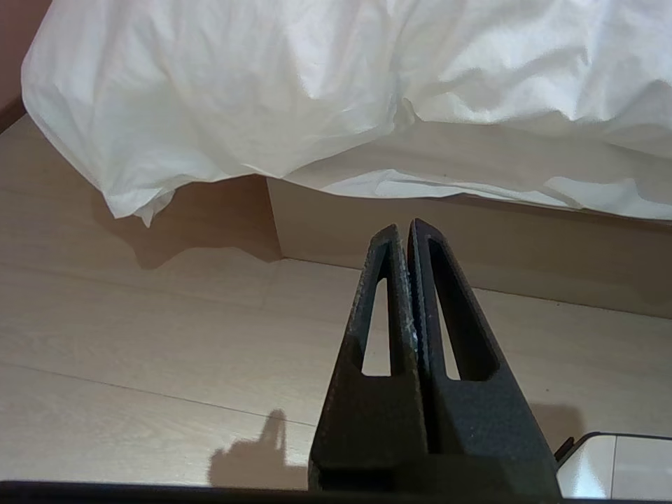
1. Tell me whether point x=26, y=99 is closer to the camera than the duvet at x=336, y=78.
No.
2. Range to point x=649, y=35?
Its depth is about 15.9 in.
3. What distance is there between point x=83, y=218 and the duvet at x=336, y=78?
I'd say 31.8 in.
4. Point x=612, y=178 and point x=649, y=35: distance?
Estimated: 7.1 in.
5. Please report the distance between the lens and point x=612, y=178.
21.1 in from the camera.
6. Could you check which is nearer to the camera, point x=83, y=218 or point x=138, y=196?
Point x=138, y=196, by the look of it.
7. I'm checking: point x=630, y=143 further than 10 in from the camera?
Yes.
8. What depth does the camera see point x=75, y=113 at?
Close to 22.4 in.
